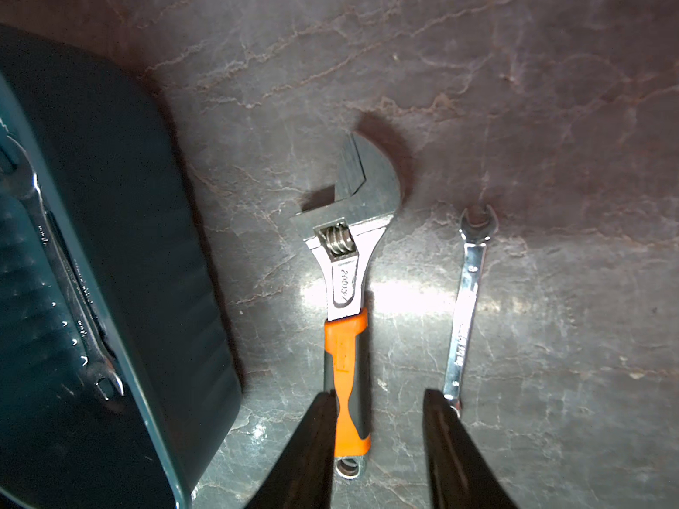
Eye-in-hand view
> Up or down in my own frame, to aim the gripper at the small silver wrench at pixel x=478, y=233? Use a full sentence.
For pointing at the small silver wrench at pixel x=478, y=233, the required vertical shift in the end effector's frame is up.
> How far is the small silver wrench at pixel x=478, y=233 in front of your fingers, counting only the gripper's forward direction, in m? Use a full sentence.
The approach depth from the fingertips to the small silver wrench at pixel x=478, y=233 is about 0.06 metres.
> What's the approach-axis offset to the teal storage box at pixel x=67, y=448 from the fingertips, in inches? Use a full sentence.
The along-axis distance from the fingertips to the teal storage box at pixel x=67, y=448 works out to 2 inches.
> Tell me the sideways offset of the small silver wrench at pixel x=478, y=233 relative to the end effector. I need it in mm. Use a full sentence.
The arm's lateral step to align the jaws with the small silver wrench at pixel x=478, y=233 is 47 millimetres right.
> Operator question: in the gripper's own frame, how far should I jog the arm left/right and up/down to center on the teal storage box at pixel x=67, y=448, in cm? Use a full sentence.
To line the gripper up with the teal storage box at pixel x=67, y=448 in its own frame, it should move 22 centimetres left and 12 centimetres down.
